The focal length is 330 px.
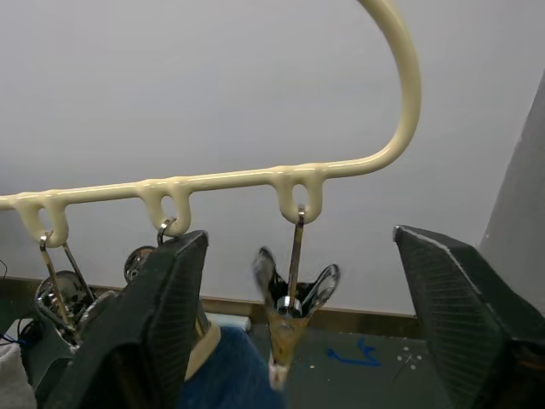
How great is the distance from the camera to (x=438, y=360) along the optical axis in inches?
3.15

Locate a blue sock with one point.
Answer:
(229, 370)

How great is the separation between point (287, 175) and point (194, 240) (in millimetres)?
44

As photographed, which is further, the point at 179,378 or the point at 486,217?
the point at 486,217

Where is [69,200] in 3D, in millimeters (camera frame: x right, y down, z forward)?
(-84, -1, 136)

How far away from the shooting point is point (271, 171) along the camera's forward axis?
12.5cm

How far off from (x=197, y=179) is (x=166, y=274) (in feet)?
0.21

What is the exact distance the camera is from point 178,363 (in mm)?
75

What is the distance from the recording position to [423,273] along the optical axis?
3.51 inches

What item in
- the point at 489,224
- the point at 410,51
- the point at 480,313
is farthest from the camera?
the point at 489,224

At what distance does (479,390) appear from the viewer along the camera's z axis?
0.218 ft

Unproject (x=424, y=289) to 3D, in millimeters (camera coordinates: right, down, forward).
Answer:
(40, 23, 88)

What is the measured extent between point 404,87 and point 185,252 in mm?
84

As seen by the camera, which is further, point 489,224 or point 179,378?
point 489,224

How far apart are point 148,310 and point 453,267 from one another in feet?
0.21

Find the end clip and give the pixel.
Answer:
[292,293]

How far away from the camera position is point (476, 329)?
6.6 centimetres

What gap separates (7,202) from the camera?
133 millimetres

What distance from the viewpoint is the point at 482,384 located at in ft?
0.21
